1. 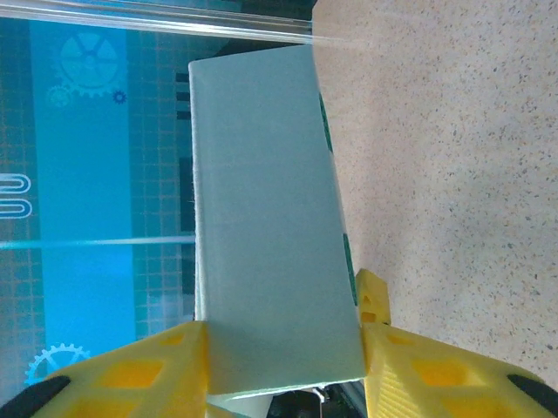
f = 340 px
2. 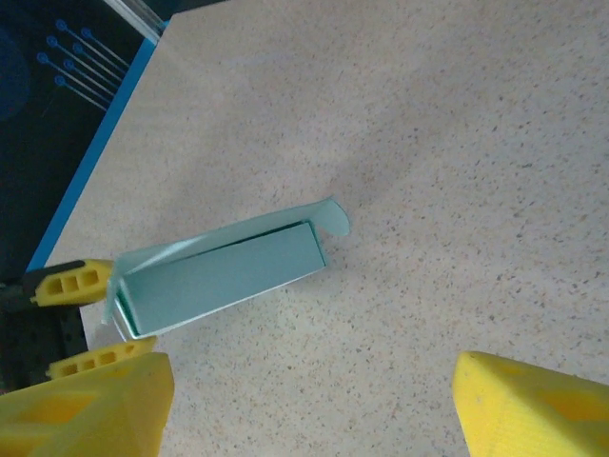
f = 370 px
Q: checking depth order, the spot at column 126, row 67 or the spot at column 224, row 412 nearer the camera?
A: spot at column 224, row 412
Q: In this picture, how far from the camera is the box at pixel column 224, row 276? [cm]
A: 26.1
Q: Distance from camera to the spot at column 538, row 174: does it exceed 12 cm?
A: Yes.
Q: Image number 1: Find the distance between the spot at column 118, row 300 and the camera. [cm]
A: 78.4
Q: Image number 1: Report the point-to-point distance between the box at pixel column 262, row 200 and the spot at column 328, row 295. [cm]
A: 3.2
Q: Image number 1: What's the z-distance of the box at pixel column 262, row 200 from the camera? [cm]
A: 9.8
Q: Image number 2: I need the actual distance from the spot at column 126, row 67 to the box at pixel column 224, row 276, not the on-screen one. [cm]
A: 74.3
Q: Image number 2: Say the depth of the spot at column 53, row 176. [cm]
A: 73.2
